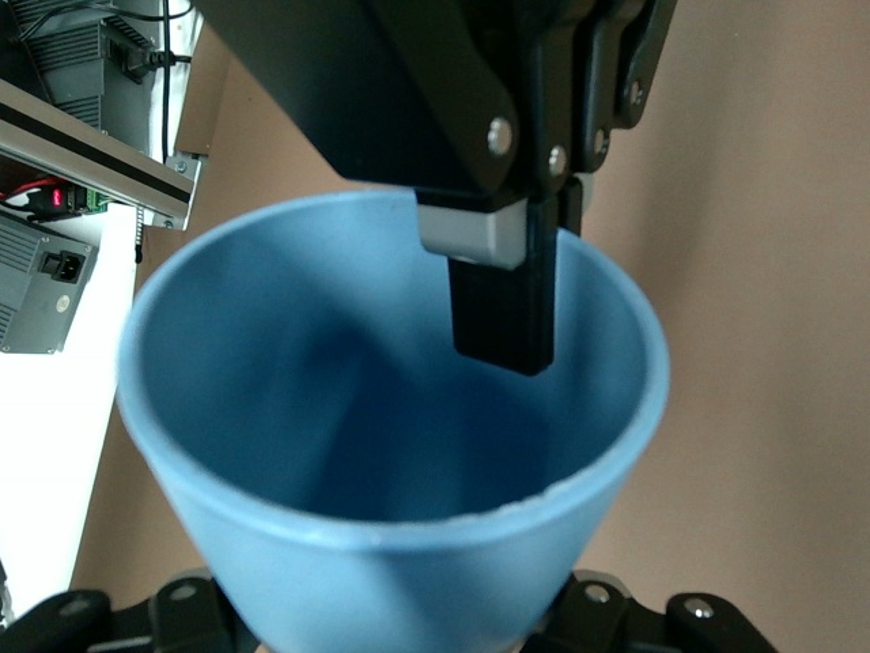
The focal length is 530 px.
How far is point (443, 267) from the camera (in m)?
0.136
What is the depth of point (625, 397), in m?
0.104
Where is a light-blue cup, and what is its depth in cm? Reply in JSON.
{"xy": [385, 493], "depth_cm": 16.2}
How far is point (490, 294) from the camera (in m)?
0.119
